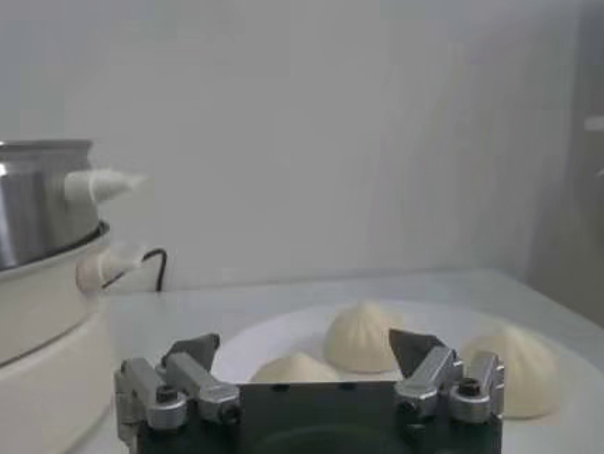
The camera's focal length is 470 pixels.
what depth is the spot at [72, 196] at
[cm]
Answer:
31.7 cm or so.
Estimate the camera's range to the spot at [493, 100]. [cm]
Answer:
About 68.3 cm from the camera.
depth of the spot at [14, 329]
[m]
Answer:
Around 0.280 m.
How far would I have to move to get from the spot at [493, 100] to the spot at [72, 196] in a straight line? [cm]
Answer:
approx 59.2 cm
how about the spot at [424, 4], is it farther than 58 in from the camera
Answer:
No
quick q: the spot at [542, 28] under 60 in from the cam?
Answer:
Yes
